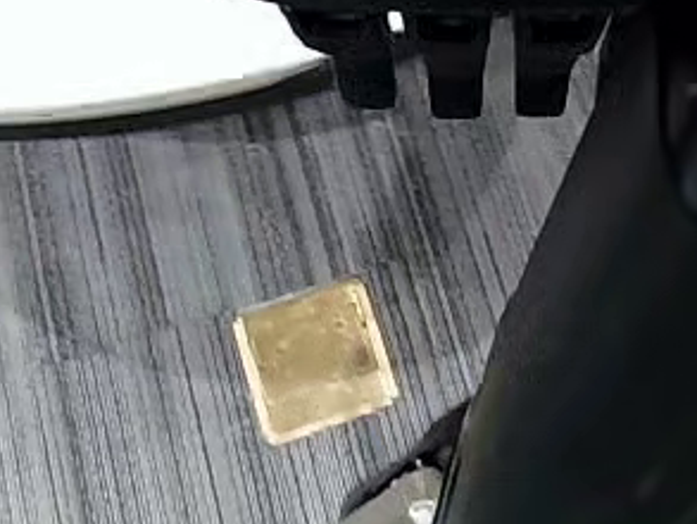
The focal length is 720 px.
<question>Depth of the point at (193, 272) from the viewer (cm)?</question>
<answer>Depth: 69.8 centimetres.</answer>
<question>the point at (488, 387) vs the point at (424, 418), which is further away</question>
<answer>The point at (424, 418), by depth.</answer>
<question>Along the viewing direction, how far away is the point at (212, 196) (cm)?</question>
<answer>Around 70.9 centimetres.</answer>
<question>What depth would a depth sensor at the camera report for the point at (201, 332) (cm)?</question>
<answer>I'd say 68.6 centimetres.</answer>
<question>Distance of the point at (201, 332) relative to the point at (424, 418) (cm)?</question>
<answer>roughly 21.2 centimetres</answer>
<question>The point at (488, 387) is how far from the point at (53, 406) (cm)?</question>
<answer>It comes to 68.4 centimetres.</answer>
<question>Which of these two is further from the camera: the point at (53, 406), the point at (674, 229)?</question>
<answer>The more distant is the point at (53, 406).</answer>
